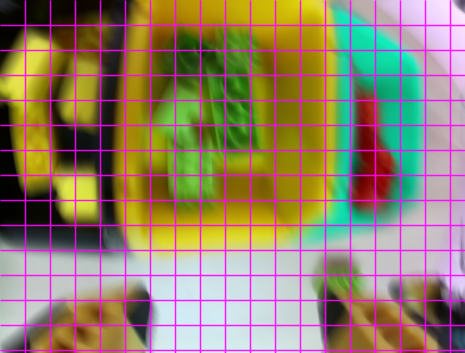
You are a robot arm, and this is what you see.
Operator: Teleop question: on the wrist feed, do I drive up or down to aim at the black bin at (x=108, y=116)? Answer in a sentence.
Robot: Per the wrist feed, pointing the jaws at the black bin at (x=108, y=116) needs a move up.
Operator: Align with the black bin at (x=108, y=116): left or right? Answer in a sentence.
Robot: With respect to the fingers, the black bin at (x=108, y=116) is located on the left.
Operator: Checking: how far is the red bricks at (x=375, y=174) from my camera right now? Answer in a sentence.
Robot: In this image, the depth of the red bricks at (x=375, y=174) is roughly 18 cm.
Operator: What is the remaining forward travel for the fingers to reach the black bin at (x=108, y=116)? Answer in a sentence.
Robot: Looking down the gripper's axis, the fingertips are behind the black bin at (x=108, y=116) by 4 cm.
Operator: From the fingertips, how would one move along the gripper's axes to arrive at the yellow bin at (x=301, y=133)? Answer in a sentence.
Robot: The hand-frame displacement from the fingertips to the yellow bin at (x=301, y=133) is 4 cm to the right, 4 cm up and 10 cm forward.
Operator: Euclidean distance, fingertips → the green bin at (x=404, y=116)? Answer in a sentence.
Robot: The distance from the fingertips to the green bin at (x=404, y=116) is 22 cm.
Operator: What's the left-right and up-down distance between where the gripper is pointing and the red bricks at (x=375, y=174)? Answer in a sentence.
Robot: The planar move that aligns the end effector with the red bricks at (x=375, y=174) is 12 cm to the right and 1 cm up.
